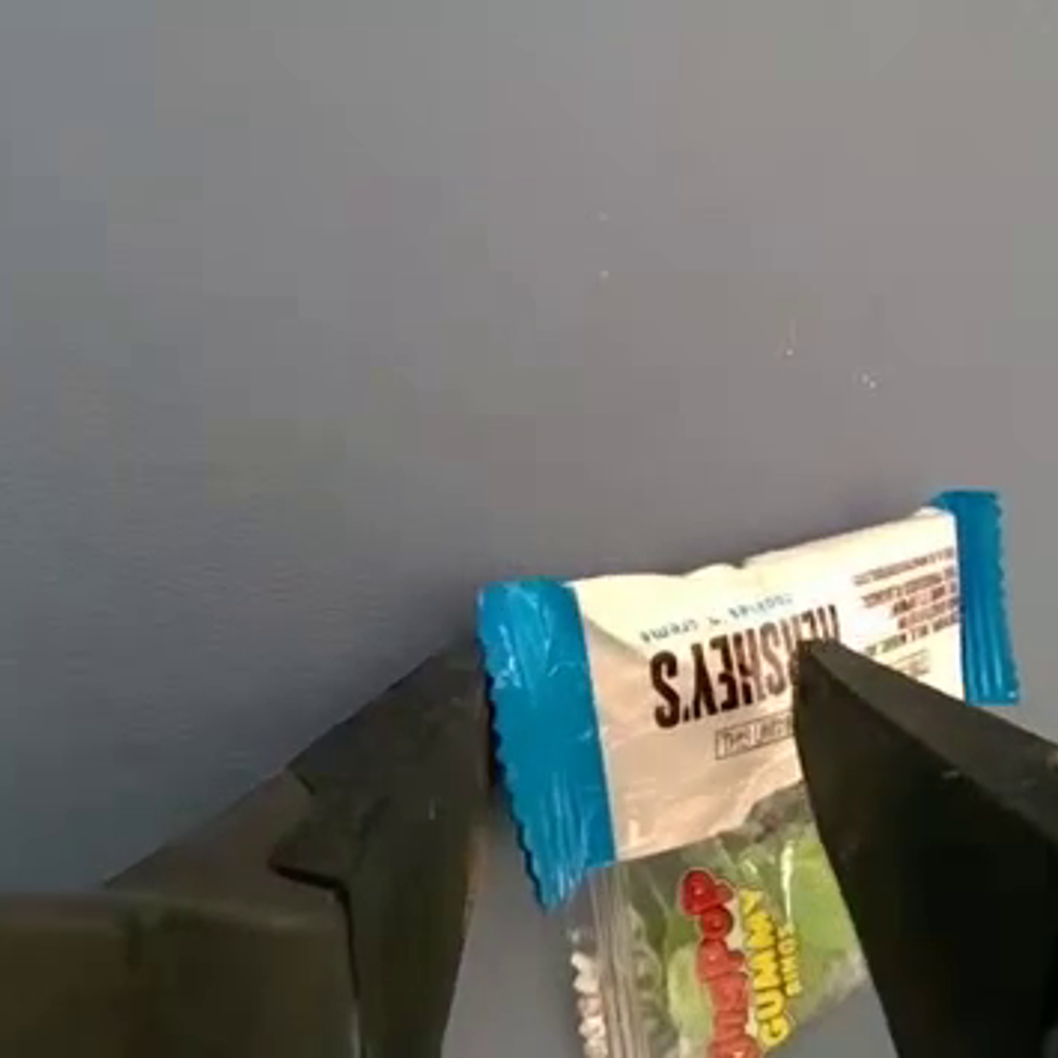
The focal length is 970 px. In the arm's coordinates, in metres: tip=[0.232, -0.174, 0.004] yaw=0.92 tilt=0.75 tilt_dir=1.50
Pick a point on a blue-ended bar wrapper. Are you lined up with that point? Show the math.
Blue-ended bar wrapper: pixel (755, 686)
Where the gripper would land, going straight down: (633, 699)
Gap right in the image ≈ 0.012 m
Gap up in the image ≈ 0.002 m
Image right, in the arm's axes = (cos(yaw), sin(yaw)) = (cos(0.92), sin(0.92)) = (0.606, 0.796)
Image up, in the arm's axes = (-sin(yaw), cos(yaw)) = (-0.796, 0.606)
Move = gap right × image right + gap up × image up = 0.012 × (0.606, 0.796) + 0.002 × (-0.796, 0.606) = (0.006, 0.011) m
Goal = tip + move = (0.232, -0.174) + (0.006, 0.011) = (0.238, -0.163) m
Length of the move = √(0.006² + 0.011²) = 0.013 m
Lined up (within 0.02 m)? 0.013 < 0.02, so yes
